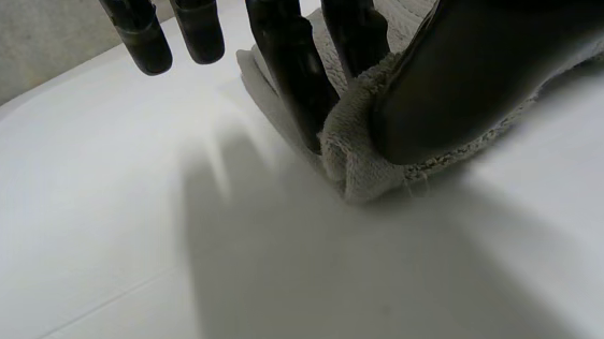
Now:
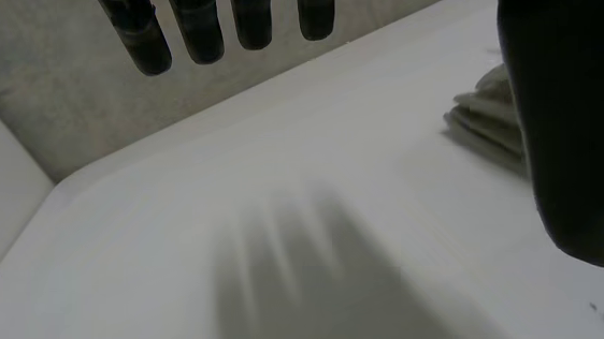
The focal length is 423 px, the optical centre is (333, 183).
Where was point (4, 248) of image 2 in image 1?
out of view
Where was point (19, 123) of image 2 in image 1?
out of view
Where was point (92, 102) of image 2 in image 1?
[12, 22]
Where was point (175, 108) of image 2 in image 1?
[112, 30]
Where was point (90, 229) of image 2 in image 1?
[12, 152]
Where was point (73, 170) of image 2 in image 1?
[1, 102]
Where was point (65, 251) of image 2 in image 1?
out of view
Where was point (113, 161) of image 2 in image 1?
[44, 89]
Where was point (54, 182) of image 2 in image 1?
out of view
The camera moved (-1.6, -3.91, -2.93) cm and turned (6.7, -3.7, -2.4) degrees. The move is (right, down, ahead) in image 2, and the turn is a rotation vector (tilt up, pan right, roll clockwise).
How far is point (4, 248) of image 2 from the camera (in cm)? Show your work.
Match in image 1: out of view, so can't triangulate
Estimated depth ≈ 45.4 cm
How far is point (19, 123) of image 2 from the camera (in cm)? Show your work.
Match in image 1: out of view, so can't triangulate
Estimated depth ≈ 59.8 cm
